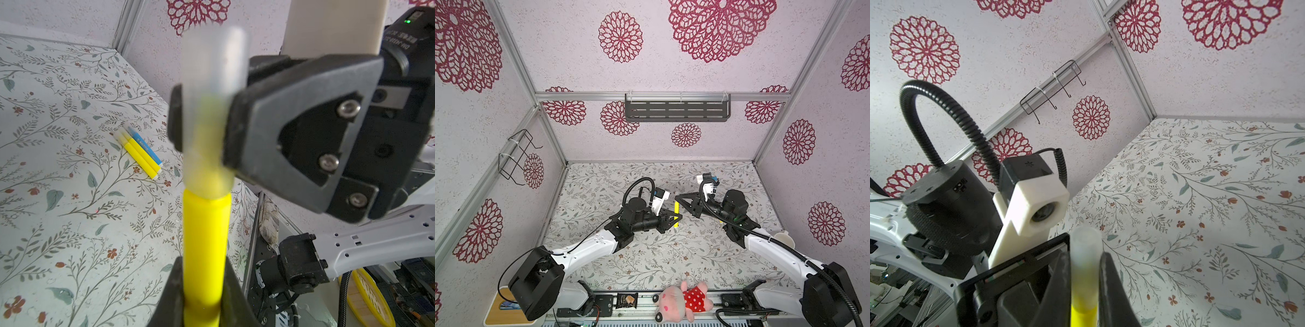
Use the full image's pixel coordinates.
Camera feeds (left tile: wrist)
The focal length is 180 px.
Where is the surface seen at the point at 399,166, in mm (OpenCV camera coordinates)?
(77, 1, 83)

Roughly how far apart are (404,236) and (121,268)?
430mm

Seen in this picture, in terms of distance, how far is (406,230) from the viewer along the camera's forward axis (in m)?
0.304

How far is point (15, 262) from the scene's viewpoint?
7.54 inches

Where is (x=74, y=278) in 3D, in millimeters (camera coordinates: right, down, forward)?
(-178, 134, 217)

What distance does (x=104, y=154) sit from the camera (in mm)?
342

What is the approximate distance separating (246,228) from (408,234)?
307mm

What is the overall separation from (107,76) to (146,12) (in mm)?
293

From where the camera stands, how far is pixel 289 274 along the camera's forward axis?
356mm

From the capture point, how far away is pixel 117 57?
1.859 ft

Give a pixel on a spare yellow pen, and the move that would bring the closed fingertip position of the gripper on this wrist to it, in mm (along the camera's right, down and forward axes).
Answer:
(141, 158), offset (-159, -60, 285)

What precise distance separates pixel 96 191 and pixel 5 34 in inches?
16.42

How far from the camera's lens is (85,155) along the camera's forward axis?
31.5 centimetres

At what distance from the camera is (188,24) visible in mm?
584

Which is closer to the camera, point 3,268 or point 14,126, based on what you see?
point 3,268

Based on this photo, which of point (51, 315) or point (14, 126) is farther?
point (14, 126)

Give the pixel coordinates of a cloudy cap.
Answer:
(213,70)

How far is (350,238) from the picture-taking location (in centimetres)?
34.3

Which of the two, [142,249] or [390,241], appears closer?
[142,249]
